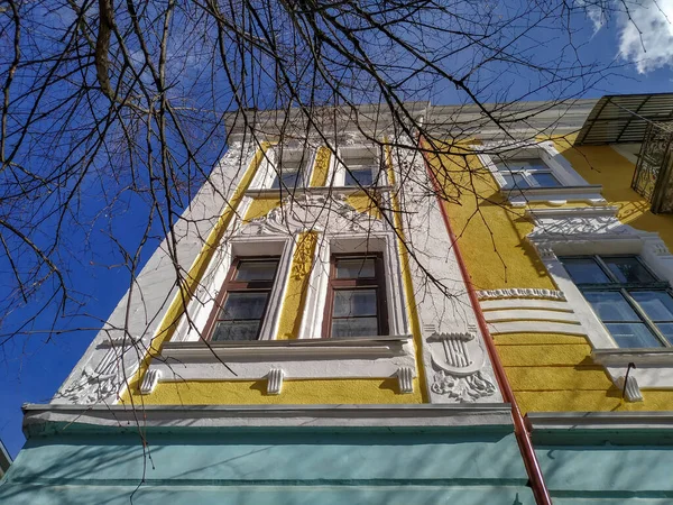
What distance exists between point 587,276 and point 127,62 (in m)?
6.59

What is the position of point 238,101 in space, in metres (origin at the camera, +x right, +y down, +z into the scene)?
(-0.78, -1.20, 3.43)

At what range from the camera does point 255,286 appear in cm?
664

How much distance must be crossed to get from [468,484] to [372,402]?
117 cm

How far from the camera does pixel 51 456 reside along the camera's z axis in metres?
4.02

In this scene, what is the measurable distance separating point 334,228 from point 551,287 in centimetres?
350

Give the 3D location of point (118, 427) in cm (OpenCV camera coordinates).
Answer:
(-209, 167, 411)

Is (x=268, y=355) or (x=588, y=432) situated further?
(x=268, y=355)

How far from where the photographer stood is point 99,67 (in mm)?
3203

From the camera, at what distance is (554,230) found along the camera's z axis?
7.20 meters

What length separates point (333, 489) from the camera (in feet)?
11.7

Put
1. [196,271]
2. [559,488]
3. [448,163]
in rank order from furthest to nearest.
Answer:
[448,163] > [196,271] > [559,488]

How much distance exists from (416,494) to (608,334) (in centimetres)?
317

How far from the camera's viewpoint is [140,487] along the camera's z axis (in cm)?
370

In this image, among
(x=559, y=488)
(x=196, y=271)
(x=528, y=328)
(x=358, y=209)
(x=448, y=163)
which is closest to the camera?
(x=559, y=488)

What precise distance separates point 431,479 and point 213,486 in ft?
6.06

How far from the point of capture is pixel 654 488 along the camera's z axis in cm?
344

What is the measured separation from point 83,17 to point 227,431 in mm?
3656

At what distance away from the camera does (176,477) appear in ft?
12.3

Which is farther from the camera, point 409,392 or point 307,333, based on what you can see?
point 307,333

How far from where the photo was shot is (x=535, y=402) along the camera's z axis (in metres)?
4.29

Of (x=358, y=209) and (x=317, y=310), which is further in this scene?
(x=358, y=209)

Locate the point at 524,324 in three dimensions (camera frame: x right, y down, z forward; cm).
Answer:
(227, 87, 518)
